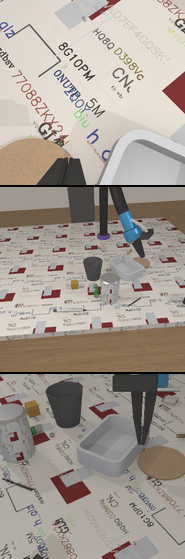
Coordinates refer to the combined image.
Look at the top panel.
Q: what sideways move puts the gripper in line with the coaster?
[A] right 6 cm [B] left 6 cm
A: [B]
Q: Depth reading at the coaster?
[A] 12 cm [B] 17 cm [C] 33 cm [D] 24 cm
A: [B]
